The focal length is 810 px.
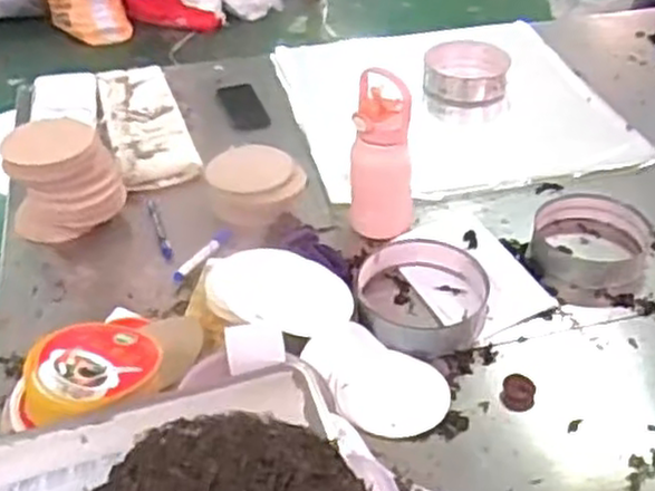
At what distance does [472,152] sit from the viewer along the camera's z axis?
1626 mm

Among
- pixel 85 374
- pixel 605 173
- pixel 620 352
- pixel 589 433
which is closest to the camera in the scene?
pixel 85 374

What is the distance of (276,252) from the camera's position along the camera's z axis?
1183mm

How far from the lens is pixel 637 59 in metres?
1.768

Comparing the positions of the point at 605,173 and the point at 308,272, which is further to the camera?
the point at 605,173

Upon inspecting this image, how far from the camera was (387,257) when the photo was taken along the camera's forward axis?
119.3cm

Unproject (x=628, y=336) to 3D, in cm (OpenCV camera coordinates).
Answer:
(41.9, 12.6, 111.8)

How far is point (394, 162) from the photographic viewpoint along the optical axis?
122.8 cm

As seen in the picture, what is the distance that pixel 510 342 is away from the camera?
1.109 meters

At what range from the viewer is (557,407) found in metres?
1.020

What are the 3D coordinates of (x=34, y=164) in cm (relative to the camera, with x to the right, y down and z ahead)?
(-42.8, -11.8, 120.2)

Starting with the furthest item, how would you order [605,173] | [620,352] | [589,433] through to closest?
[605,173], [620,352], [589,433]

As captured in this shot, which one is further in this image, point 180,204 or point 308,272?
point 180,204

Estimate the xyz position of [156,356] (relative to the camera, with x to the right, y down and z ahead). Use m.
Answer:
(-0.188, 0.123, 0.906)

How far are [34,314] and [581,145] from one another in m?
1.019

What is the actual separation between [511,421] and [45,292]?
2.197 feet

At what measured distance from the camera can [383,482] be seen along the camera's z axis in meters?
0.764

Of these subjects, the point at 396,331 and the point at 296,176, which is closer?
the point at 396,331

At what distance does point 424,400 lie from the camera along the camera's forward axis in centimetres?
102.5

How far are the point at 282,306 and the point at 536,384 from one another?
34.8cm

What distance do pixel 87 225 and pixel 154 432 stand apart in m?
0.730

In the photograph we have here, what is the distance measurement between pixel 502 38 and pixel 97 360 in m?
1.190

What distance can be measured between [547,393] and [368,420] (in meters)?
0.239
